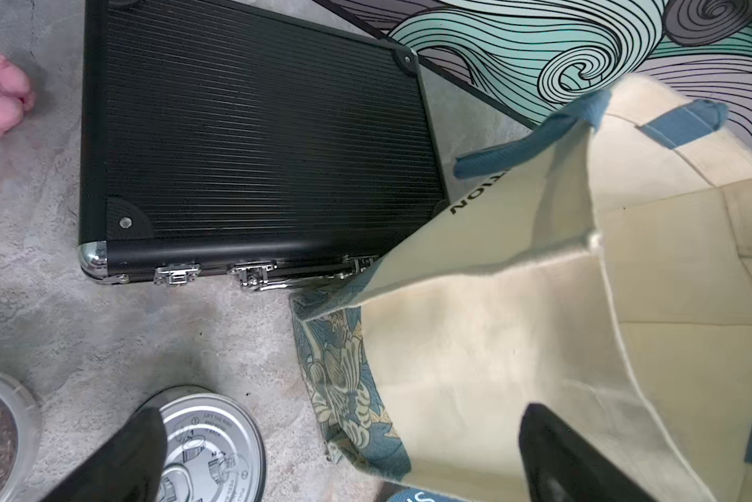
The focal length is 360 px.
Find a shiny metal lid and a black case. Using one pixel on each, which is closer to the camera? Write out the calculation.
Shiny metal lid: pixel (215, 466), depth: about 18.2 cm
Black case: pixel (261, 167), depth: about 26.3 cm
Depths: 18.2 < 26.3
Closer to the camera: shiny metal lid
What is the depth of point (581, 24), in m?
0.467
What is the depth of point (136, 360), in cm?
24.4
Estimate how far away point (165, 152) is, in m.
0.232
